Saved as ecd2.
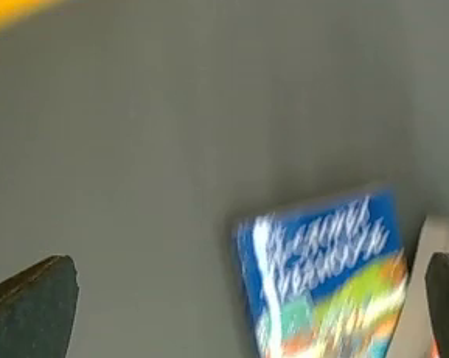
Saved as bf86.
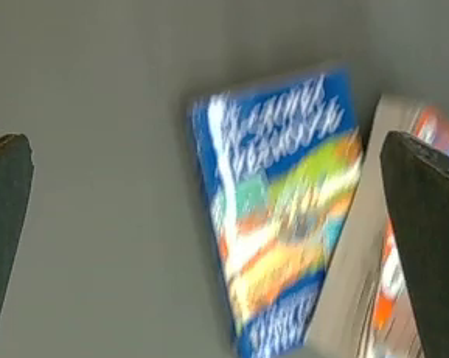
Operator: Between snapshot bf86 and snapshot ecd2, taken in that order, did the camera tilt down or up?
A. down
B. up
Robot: B
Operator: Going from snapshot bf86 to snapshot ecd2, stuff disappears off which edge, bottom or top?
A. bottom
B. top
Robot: A
